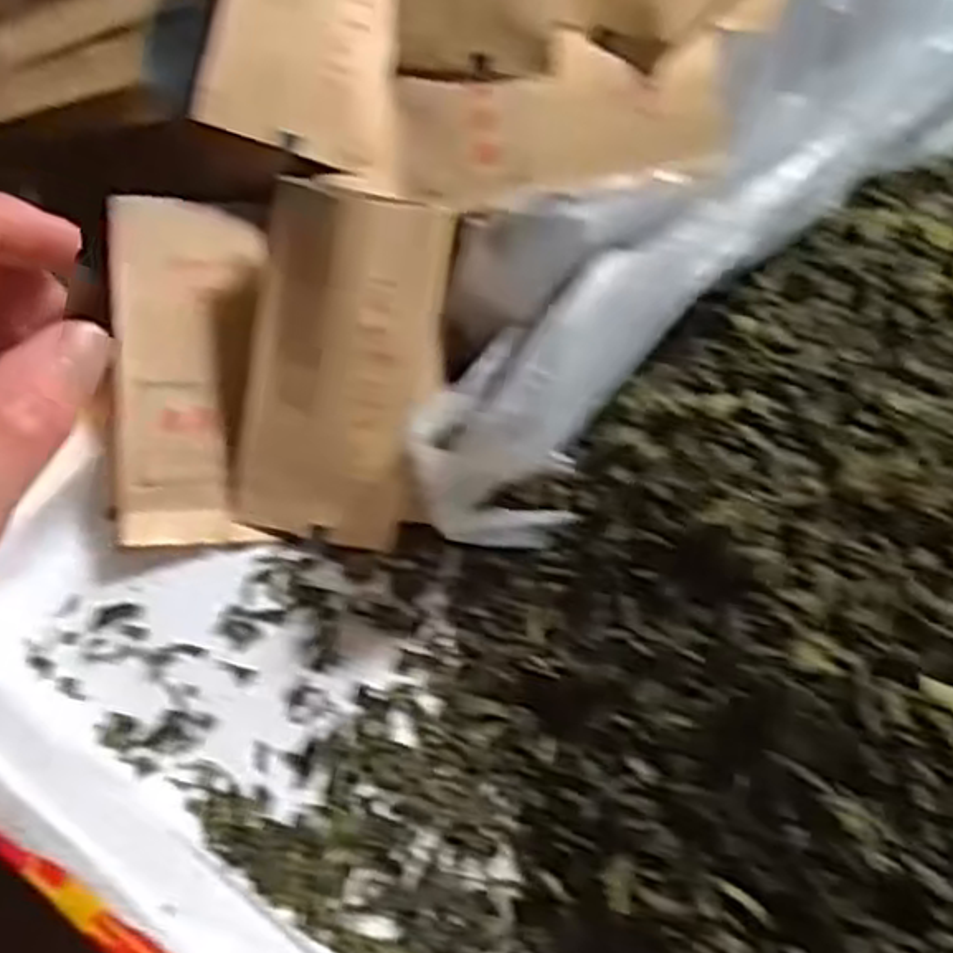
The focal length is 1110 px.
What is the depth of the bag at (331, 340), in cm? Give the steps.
Edges: (367, 191), (311, 537)
True span ≈ 11.0 cm
Span in the image = sqrt((367 - 311)^2 + (537 - 191)^2) = 351 px
Depth = focal length * true span / span in the image = 1110 * 11.0 / 351 = 34.8 cm
